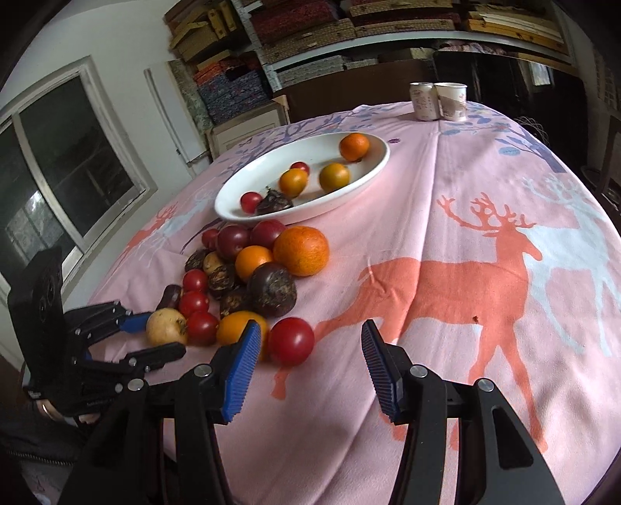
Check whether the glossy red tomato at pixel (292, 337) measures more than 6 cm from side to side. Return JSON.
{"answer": false}
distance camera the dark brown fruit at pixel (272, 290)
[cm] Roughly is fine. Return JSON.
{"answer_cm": 17}
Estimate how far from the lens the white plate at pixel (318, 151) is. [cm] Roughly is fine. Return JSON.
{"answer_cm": 39}
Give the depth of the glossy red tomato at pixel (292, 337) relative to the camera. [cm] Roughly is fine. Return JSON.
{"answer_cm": 14}
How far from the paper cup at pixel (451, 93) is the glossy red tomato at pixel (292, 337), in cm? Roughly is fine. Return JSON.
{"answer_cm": 54}
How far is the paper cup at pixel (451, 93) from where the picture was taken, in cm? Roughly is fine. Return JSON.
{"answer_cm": 34}
